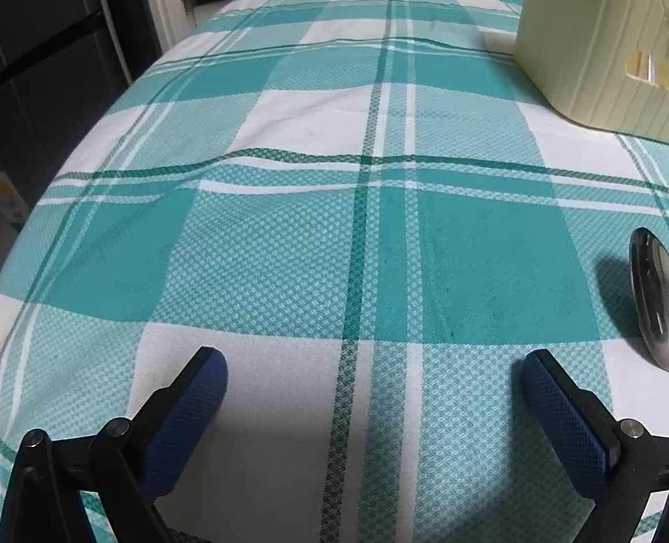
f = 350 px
Operator: Is the surface at [365, 475] nearer the camera than the surface at [325, 303], or is it the reverse?
Robot: the surface at [365, 475]
Operator: Along the viewing direction, how far away is the surface at [250, 255]?
Robot: about 14.0 cm
Operator: What is the depth value of the surface at [584, 154]?
Robot: about 16.3 cm
Operator: Depth order question: does the surface at [355, 230] come after the surface at [395, 479] going away from the camera? (Y/N)
Robot: Y
Operator: Please compute the straight-line distance between the surface at [584, 154] and the surface at [365, 475].
Robot: about 20.4 cm
Operator: What depth does the camera see the surface at [421, 168] at?
Robot: about 16.1 cm
